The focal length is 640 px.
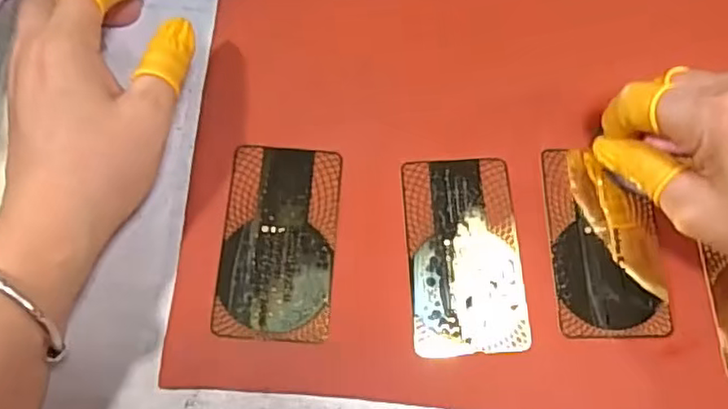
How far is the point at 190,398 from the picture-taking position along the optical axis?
0.263 meters

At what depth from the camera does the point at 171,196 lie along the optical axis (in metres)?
0.289

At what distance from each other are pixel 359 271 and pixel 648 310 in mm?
125

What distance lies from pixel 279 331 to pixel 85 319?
0.276 feet

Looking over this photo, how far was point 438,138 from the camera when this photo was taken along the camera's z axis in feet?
0.973

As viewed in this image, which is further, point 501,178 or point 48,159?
point 501,178

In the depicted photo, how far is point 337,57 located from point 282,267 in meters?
0.110

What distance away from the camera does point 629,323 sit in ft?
0.893

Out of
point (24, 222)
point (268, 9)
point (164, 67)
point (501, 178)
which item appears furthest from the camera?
point (268, 9)

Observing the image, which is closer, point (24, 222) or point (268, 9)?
point (24, 222)

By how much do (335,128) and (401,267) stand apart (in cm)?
7.2

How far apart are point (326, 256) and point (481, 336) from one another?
7.4 centimetres

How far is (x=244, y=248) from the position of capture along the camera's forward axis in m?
0.275

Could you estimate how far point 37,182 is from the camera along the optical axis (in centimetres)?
24.4

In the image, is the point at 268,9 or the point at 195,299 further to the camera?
the point at 268,9

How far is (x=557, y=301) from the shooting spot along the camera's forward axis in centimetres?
27.5

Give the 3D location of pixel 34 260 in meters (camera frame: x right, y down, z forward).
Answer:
(-0.120, 0.020, 0.233)

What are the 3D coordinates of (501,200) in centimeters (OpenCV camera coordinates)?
(6.2, -0.2, 28.8)

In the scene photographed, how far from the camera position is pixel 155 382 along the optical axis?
0.264 m

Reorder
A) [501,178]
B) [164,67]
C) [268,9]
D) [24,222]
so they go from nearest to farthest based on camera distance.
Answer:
1. [24,222]
2. [164,67]
3. [501,178]
4. [268,9]

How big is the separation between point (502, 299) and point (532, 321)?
0.016 m

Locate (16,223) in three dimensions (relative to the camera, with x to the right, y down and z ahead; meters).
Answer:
(-0.130, 0.007, 0.239)

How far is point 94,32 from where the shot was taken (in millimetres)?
260
